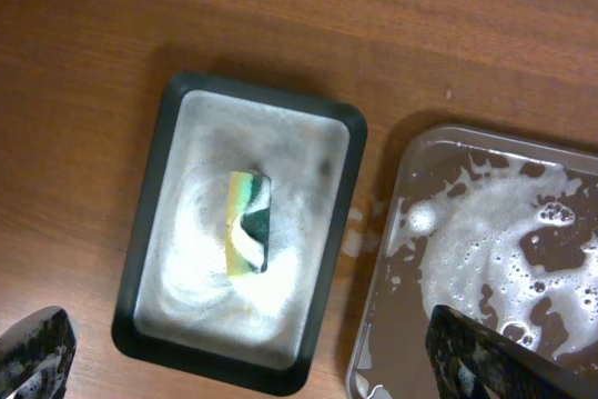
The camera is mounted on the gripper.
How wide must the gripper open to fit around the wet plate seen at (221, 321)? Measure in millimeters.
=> 194
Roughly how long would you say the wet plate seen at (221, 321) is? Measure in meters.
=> 0.278
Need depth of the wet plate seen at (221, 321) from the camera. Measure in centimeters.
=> 36.3
